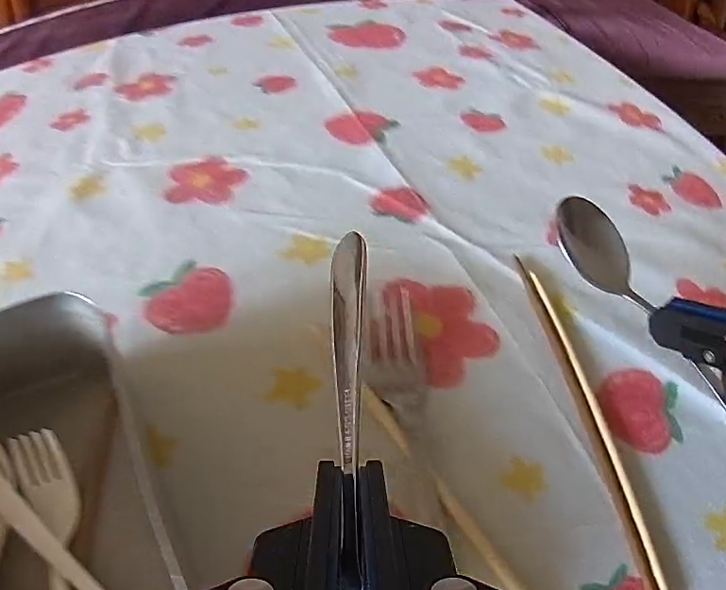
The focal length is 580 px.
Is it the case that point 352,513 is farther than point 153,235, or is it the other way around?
point 153,235

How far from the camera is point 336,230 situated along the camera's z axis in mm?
342

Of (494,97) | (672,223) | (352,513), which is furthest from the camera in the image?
(494,97)

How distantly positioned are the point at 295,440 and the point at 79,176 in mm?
263

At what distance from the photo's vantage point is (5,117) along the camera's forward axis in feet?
1.452

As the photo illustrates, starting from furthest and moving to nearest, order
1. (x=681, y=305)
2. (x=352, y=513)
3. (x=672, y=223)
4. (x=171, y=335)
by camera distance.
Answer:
1. (x=672, y=223)
2. (x=171, y=335)
3. (x=681, y=305)
4. (x=352, y=513)

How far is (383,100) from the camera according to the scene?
1.499 feet

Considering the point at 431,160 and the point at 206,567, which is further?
the point at 431,160

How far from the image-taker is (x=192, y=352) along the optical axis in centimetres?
27.7

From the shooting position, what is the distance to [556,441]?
25.2cm

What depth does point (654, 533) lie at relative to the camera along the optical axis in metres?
0.220

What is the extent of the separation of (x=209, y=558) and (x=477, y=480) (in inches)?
4.62

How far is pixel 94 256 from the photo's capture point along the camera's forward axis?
321mm

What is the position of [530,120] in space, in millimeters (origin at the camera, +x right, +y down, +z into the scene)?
(138, -145, 452)

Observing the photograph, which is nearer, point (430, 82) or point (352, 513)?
point (352, 513)

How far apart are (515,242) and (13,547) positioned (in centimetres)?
31.5

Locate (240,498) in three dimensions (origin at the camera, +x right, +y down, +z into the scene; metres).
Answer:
(-0.051, 0.084, 0.227)

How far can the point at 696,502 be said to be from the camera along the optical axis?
0.754ft

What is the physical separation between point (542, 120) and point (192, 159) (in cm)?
28.0

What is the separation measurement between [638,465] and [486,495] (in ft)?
0.257

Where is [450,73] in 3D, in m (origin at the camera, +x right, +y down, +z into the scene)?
(0.081, -0.205, 0.504)

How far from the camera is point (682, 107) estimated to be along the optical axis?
96.4 centimetres

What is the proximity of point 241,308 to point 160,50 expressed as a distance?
1.224 feet
